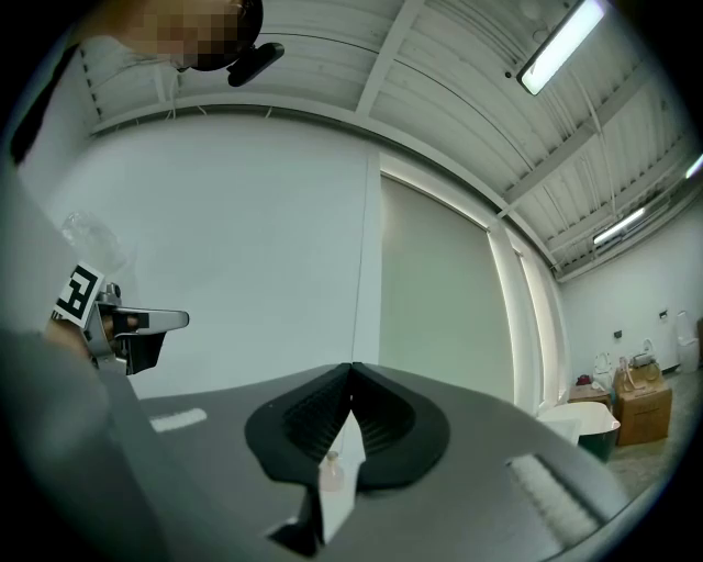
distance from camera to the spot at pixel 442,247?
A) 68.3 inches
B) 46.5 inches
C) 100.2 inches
B
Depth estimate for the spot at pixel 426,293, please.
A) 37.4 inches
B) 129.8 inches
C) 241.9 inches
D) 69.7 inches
A
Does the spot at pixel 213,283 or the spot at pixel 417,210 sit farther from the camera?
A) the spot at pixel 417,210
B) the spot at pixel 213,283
A
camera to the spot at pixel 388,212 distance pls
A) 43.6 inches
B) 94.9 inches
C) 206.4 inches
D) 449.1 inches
A
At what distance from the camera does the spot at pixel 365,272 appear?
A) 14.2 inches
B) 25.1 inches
B
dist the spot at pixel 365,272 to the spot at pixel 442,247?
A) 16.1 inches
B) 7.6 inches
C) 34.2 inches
C
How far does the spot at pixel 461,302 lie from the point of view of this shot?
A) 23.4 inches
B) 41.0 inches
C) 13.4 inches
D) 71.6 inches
B
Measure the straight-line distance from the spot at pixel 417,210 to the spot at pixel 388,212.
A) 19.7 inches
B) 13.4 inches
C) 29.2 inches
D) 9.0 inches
B
